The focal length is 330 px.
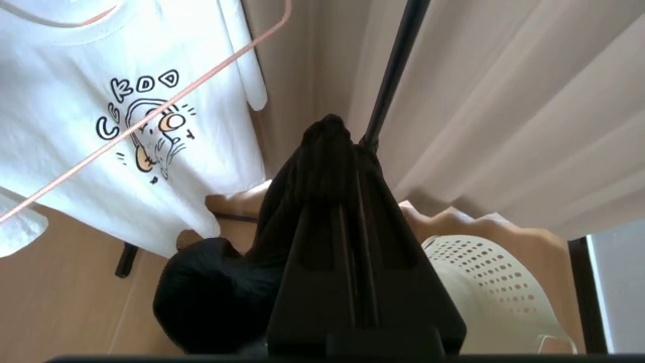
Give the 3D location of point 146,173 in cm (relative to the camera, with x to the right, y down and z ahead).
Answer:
(-32.0, -1.1, 59.4)

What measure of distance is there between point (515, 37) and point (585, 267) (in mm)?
1126

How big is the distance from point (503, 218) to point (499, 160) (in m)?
0.566

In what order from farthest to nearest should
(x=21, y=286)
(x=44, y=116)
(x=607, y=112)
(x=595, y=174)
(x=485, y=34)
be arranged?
1. (x=21, y=286)
2. (x=595, y=174)
3. (x=607, y=112)
4. (x=485, y=34)
5. (x=44, y=116)

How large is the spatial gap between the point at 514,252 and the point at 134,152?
54.06 inches

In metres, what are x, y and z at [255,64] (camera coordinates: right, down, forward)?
(-0.128, -0.221, 0.629)

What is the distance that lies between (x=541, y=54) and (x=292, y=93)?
1.633 ft

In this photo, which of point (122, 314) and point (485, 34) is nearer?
point (485, 34)

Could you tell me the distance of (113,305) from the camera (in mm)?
1147

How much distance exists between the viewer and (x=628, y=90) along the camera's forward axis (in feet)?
1.998

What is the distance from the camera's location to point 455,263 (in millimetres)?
1184

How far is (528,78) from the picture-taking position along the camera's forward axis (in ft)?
2.061

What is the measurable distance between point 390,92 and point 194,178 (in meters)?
0.635

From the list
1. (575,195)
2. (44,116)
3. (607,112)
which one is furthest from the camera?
(575,195)

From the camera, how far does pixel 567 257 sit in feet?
4.325

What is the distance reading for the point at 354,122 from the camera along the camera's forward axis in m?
0.818

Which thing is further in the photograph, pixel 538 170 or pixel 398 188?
pixel 398 188

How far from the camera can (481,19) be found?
533 mm

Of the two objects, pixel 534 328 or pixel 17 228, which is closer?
pixel 17 228

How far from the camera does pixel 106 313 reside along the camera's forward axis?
44.61 inches

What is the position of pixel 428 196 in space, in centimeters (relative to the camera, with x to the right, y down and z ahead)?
(38.5, 5.8, 120.0)

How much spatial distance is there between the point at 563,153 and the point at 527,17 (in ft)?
1.555

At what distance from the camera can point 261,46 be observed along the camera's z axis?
60.8 centimetres
